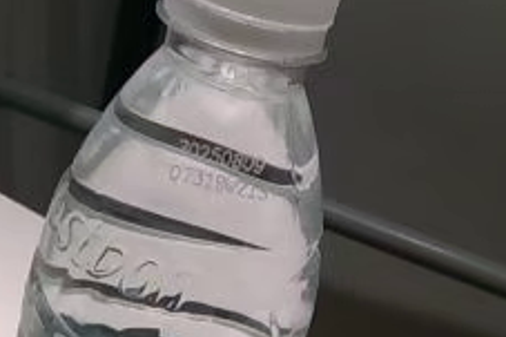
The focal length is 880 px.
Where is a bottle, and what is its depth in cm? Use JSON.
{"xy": [181, 233], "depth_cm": 14.1}
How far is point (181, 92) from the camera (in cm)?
13.9
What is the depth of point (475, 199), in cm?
83.3
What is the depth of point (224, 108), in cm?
13.9
